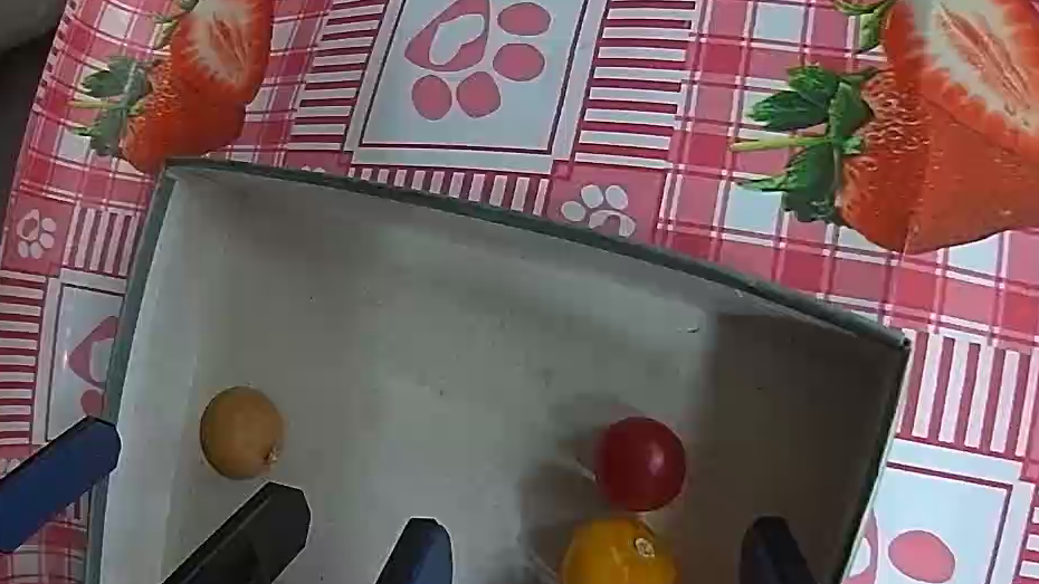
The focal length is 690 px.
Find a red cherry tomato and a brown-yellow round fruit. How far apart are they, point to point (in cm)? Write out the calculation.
Red cherry tomato: at (638, 449), depth ≈ 14.7 cm
Brown-yellow round fruit: at (240, 424), depth ≈ 17.4 cm
Gap in the image plane ≈ 10.8 cm
Depth gap = 17.4 - 14.7 = 2.7 cm
Total distance = √(gap in the image plane² + depth gap²) = √(10.8² + 2.7²) = 11.1 cm
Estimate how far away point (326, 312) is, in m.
0.19
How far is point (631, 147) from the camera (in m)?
0.17
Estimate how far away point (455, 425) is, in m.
0.17
